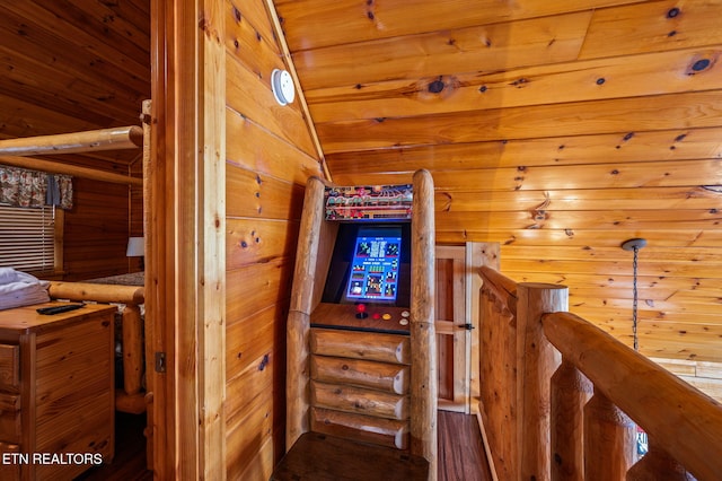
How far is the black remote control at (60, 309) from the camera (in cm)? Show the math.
Opposite edges: (37, 312), (84, 305)
Physical size across the view ~ 25.1 cm
Apparent size = sqrt((84 - 37)**2 + (312 - 305)**2) = 48 px
Focal length ~ 280 px
Distance from the camera = focal length * physical size / apparent size = 280 * 25.1 / 48 = 146.4 cm
